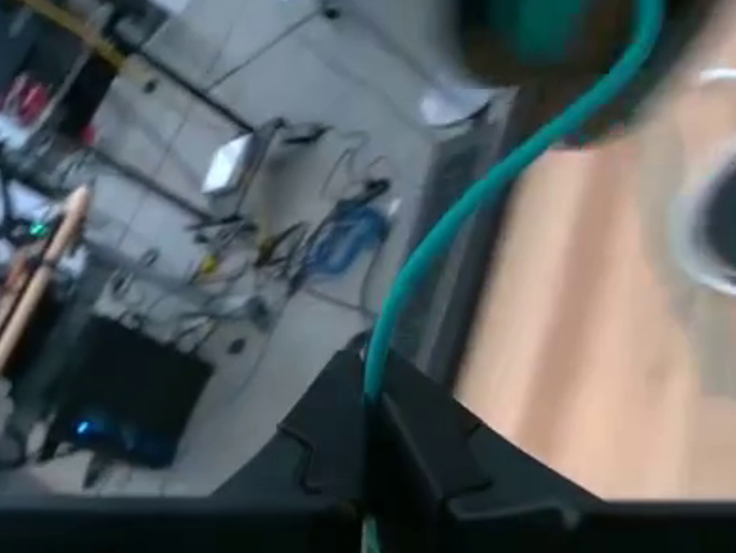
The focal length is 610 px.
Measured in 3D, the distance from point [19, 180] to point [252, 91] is 165 centimetres.
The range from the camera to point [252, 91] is 367 centimetres.
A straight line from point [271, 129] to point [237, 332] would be 101 centimetres long.
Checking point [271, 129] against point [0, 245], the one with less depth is point [0, 245].
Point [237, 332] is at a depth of 240 centimetres.
